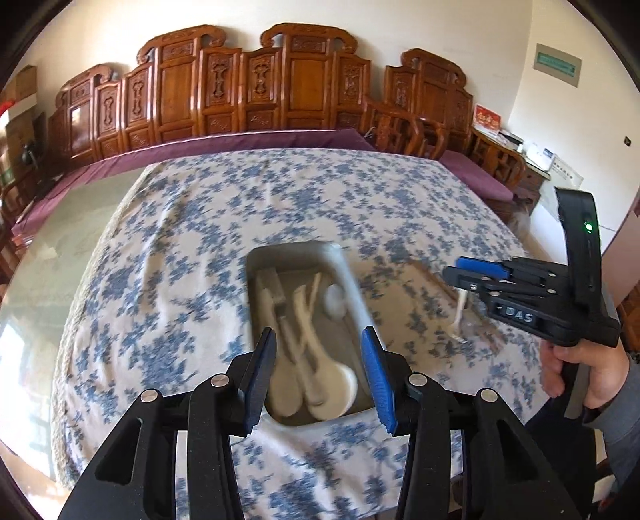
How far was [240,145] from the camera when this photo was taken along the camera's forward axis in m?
0.963

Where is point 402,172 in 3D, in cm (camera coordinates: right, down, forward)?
(24.2, -29.1, 64.7)

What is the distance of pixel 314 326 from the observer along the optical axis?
0.962 feet

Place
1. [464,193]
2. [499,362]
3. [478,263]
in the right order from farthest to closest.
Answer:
[464,193] > [499,362] > [478,263]

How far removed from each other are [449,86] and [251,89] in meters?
1.245

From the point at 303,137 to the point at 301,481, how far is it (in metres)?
1.243

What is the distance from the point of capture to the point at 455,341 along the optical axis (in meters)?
0.297

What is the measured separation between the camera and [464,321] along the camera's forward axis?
1.052 feet

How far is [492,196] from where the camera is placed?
99.1 cm

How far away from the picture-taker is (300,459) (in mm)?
189

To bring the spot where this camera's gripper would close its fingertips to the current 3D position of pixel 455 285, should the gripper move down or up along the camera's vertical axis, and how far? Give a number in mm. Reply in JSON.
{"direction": "up", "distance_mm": 22}

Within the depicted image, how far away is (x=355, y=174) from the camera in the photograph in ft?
1.930

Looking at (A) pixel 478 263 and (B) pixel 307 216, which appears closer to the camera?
(A) pixel 478 263

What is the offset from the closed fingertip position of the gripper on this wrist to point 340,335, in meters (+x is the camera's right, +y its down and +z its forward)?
(0.025, 0.042, 0.158)

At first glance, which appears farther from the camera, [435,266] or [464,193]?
[464,193]

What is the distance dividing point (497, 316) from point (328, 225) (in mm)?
326

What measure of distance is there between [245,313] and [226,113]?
1217mm

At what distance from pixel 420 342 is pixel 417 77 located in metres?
1.571

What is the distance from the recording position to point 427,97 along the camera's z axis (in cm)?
115.3

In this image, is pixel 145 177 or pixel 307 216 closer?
pixel 307 216

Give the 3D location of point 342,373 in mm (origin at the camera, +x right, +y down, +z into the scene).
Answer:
(23, 101, 229)

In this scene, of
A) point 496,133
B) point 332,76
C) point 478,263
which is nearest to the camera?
point 478,263

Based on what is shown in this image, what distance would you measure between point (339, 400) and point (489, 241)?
1.643 ft

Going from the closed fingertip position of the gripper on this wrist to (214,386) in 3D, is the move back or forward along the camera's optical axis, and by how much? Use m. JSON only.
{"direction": "back", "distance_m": 0.057}

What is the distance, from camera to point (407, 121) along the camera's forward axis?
858 mm

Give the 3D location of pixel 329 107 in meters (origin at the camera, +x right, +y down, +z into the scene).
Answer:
(0.051, -0.900, 1.127)

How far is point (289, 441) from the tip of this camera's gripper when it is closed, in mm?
153
